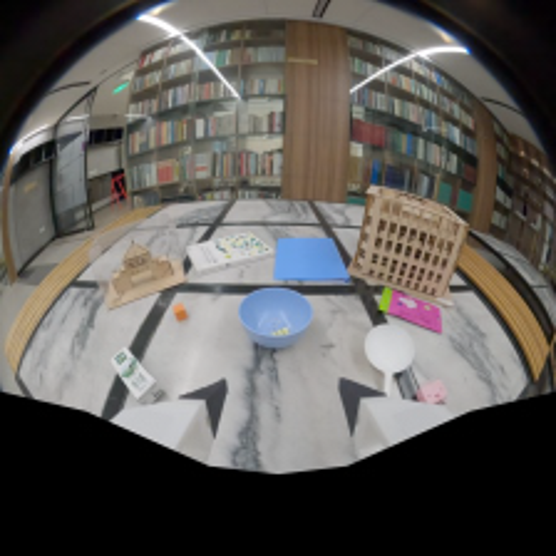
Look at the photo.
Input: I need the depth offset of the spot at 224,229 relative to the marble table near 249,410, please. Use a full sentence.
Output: The front-to-back separation from the marble table near 249,410 back to the spot at 224,229 is 726 mm.
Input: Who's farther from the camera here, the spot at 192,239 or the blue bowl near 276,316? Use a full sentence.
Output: Between the blue bowl near 276,316 and the spot at 192,239, the one that lies farther from the camera is the spot at 192,239.
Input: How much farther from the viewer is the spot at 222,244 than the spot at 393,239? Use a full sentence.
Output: The depth of the spot at 222,244 exceeds that of the spot at 393,239 by 254 mm.
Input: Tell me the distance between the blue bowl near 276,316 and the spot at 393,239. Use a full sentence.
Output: The blue bowl near 276,316 and the spot at 393,239 are 406 mm apart.
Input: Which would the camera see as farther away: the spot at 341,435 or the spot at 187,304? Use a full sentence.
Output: Between the spot at 341,435 and the spot at 187,304, the more distant from the lens is the spot at 187,304.
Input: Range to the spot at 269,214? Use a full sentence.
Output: The spot at 269,214 lies at roughly 1261 mm from the camera.
